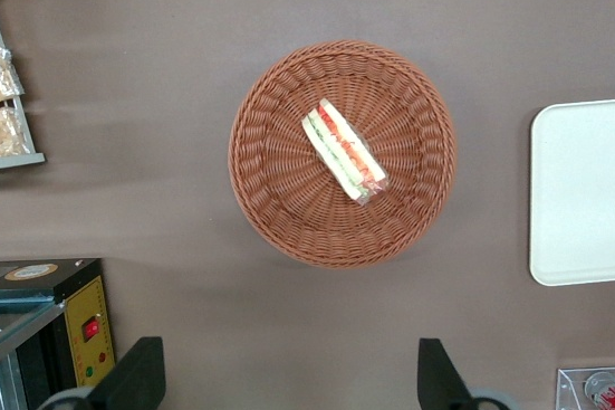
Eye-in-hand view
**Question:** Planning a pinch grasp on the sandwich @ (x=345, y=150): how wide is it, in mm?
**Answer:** I'd put it at 52mm.

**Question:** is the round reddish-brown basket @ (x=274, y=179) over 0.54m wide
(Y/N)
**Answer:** N

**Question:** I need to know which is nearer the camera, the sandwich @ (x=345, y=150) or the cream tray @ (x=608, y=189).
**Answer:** It looks like the sandwich is nearer.

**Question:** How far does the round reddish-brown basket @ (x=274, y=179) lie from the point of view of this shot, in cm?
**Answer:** It's 61cm away.

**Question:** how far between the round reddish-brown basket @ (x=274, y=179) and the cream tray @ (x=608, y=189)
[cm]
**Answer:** I get 48cm.

